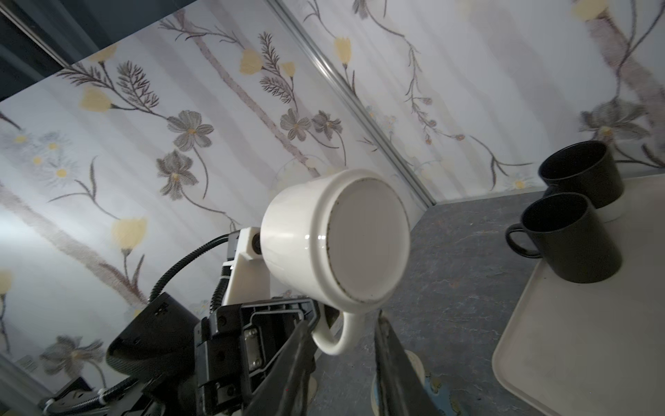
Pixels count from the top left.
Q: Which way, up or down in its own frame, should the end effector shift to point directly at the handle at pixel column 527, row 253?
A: It's down in the gripper's frame.
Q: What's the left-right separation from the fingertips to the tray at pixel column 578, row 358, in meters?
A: That's 0.286 m right.
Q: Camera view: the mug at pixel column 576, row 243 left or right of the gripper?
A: Confirmed: right.
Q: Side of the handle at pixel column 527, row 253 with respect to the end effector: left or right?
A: Right for the handle at pixel column 527, row 253.
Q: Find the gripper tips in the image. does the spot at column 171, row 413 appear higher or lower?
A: In the image, the spot at column 171, row 413 appears lower than the gripper tips.
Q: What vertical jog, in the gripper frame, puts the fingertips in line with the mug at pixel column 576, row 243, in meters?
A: You'd move 0.101 m down.
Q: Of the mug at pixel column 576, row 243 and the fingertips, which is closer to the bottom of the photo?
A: The fingertips are closer to the bottom edge than the mug at pixel column 576, row 243.
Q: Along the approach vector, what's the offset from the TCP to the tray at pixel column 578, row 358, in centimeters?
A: About 10.6 cm along the axis.
